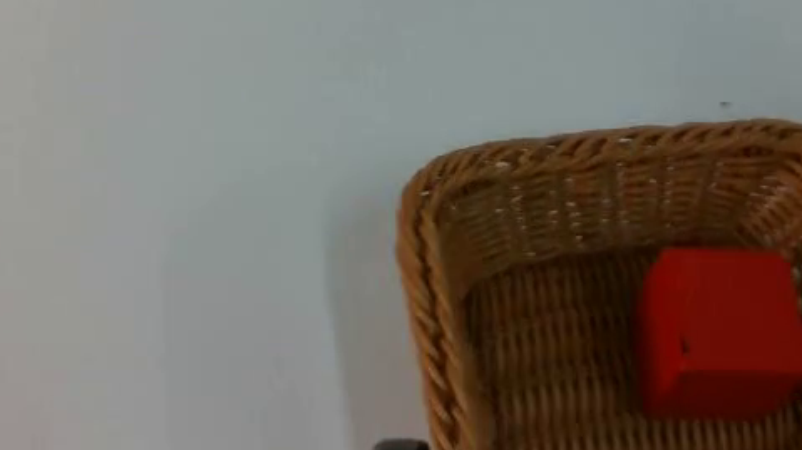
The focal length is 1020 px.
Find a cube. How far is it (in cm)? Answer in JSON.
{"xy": [720, 343], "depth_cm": 36.6}
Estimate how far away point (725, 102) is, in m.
0.504
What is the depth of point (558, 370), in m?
0.413
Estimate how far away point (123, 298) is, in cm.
42.1
